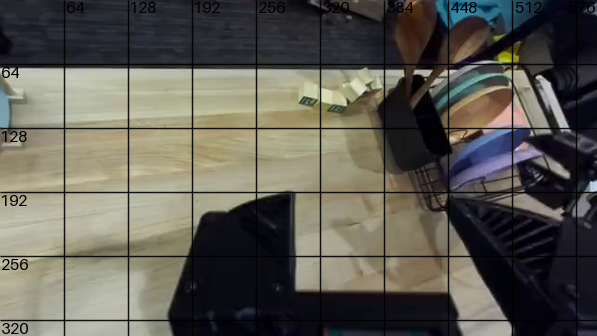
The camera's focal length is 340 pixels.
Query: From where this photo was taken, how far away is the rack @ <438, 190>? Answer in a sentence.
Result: The camera is separated from the rack @ <438, 190> by 71.8 cm.
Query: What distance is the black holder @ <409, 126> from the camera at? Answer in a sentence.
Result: Seen from the camera, the black holder @ <409, 126> lies at a depth of 58.6 cm.
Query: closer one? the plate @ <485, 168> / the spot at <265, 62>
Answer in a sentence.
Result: Of the plate @ <485, 168> and the spot at <265, 62>, the shallower in depth is the plate @ <485, 168>.
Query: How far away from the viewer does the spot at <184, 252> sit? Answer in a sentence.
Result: The camera depth at the spot at <184, 252> is 49.3 cm.
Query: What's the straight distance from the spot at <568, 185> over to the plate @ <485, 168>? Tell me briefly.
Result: Straight-line distance, the spot at <568, 185> to the plate @ <485, 168>: 12.1 cm.
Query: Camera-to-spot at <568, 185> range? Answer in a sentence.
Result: The camera sees the spot at <568, 185> at a depth of 50.6 cm.
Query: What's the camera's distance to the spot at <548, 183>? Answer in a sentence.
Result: In camera coordinates, the spot at <548, 183> has a depth of 54.4 cm.
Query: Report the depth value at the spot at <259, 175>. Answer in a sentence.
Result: The z-distance from the camera to the spot at <259, 175> is 57.4 cm.
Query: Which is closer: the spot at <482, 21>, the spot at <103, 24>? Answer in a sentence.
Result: Between the spot at <482, 21> and the spot at <103, 24>, the one closer to the camera is the spot at <482, 21>.
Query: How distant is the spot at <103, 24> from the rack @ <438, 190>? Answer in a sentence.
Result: The distance from the rack @ <438, 190> to the spot at <103, 24> is 149.5 cm.
